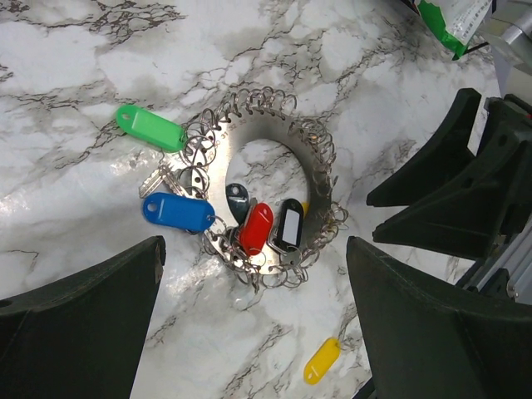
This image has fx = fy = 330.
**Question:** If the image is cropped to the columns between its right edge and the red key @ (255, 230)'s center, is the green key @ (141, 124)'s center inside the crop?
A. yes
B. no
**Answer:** B.

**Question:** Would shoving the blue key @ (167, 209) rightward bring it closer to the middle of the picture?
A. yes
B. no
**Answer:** A.

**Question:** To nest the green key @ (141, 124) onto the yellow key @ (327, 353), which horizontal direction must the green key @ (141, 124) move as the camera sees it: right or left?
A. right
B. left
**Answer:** A.

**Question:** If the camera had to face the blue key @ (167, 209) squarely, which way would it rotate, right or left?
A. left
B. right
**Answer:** A.

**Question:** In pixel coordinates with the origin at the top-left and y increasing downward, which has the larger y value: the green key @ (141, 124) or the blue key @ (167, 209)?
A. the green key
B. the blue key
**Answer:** B.

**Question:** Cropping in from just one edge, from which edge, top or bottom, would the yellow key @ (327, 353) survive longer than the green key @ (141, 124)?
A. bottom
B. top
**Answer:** B.

